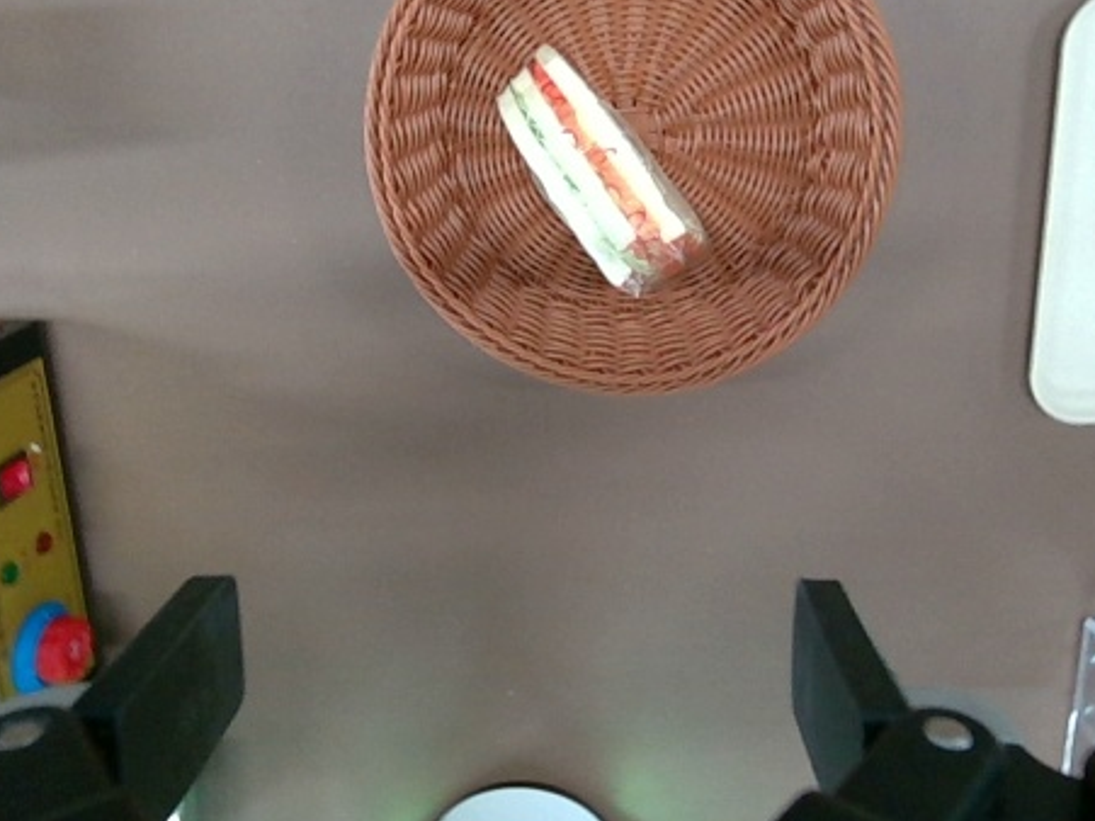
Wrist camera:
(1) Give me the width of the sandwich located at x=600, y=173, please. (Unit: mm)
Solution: 54 mm
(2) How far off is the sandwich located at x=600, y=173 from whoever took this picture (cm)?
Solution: 48.3 cm
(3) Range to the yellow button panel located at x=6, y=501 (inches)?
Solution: 22.3 in
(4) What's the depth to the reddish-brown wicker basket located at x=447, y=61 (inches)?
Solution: 21.5 in
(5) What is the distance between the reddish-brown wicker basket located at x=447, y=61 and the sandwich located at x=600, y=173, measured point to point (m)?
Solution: 0.131 m
